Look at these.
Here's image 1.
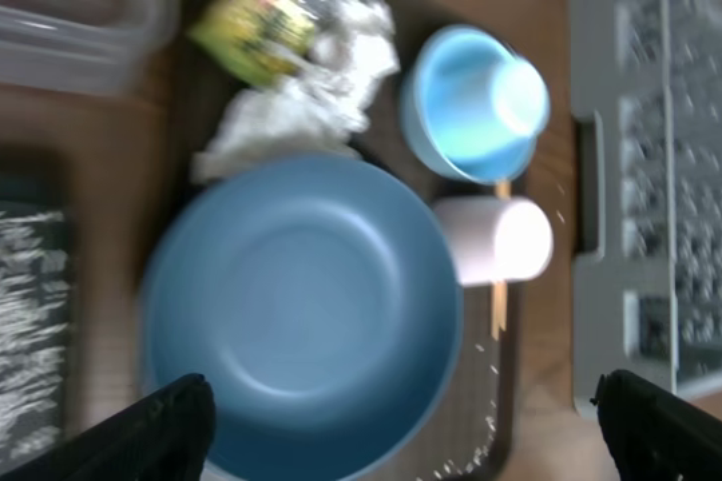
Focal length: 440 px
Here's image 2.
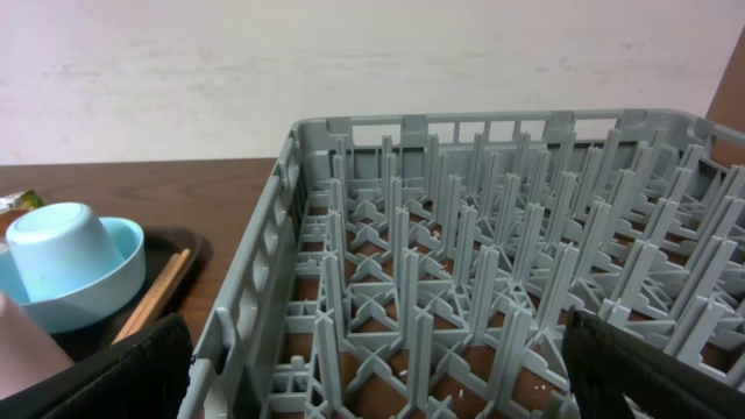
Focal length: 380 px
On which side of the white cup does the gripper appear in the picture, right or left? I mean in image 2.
right
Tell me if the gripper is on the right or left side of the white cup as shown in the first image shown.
left
